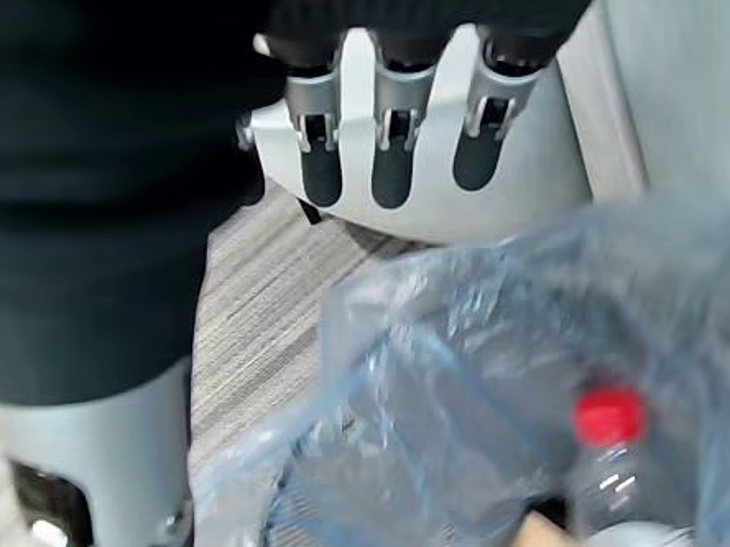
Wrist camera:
Find the depth of the spot at (709,158). Answer: ~0.301 metres
At what distance from the camera does the spot at (135,498) appear? Answer: ~0.074 metres
Find the depth of the spot at (597,171). Answer: ~0.343 metres
Which one is more in the foreground, the spot at (214,355) or the spot at (661,128)? Answer: The spot at (661,128)
How far does the spot at (661,128) sit from the spot at (709,158)? Answer: ~0.033 metres
How far from the camera would you say the spot at (50,480) is? Answer: ~0.068 metres
Estimate depth: the spot at (397,145). Answer: ~0.162 metres
